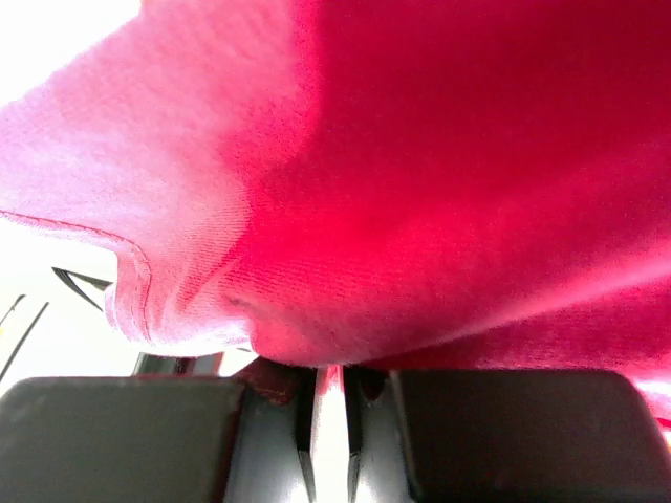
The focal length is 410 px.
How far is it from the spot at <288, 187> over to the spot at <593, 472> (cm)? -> 7.0 cm
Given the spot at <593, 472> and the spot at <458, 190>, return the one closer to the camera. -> the spot at <593, 472>
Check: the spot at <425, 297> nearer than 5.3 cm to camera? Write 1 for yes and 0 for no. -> 0
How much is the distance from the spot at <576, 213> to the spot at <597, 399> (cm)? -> 5.0 cm
